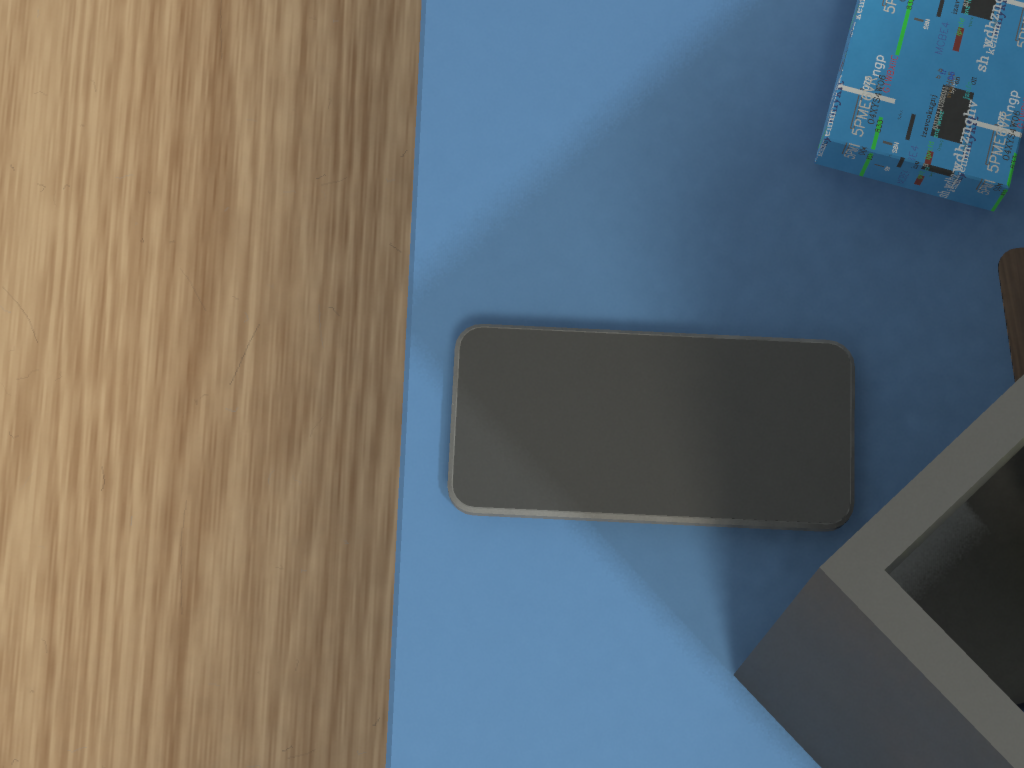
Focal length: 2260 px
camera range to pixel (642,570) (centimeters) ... 86
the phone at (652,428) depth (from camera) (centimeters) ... 86
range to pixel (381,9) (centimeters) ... 161
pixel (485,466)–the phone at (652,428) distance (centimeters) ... 7
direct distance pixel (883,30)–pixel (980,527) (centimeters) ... 20
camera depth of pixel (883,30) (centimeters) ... 88
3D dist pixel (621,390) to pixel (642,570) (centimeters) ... 7
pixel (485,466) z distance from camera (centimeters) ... 86
